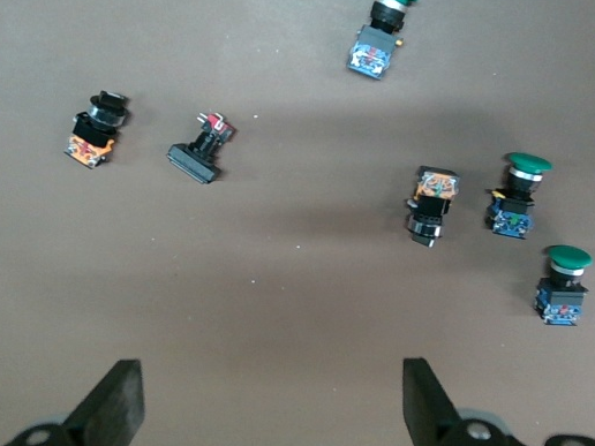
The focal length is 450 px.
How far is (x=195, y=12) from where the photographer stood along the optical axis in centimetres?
41.7

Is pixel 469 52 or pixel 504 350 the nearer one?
pixel 469 52

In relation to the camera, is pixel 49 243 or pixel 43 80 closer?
pixel 43 80

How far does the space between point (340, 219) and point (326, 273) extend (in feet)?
0.214

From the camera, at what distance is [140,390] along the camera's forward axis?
0.517 ft

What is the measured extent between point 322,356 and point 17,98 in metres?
0.439

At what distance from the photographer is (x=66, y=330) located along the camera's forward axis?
0.557 metres

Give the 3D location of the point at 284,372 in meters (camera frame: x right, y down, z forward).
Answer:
(-0.016, 0.182, 0.546)

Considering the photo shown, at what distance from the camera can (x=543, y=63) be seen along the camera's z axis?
1.322 ft

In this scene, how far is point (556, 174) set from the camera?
435mm

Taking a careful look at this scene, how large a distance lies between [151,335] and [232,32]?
1.189 feet

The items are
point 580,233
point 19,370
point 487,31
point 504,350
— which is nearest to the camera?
point 487,31

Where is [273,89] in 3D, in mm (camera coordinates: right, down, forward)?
(-23, -131, 434)

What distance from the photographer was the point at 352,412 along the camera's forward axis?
1.823 feet

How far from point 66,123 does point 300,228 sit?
0.890 ft

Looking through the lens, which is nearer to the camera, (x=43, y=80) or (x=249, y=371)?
(x=43, y=80)

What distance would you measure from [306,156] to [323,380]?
275mm

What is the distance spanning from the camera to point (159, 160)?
1.543ft

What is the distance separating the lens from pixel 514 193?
42.6 centimetres

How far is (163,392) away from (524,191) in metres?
0.484

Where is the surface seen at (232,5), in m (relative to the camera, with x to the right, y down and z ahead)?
(-0.061, -0.205, 0.412)

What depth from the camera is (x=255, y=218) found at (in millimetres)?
482

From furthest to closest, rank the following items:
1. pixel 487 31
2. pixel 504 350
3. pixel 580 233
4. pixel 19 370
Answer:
pixel 19 370
pixel 504 350
pixel 580 233
pixel 487 31
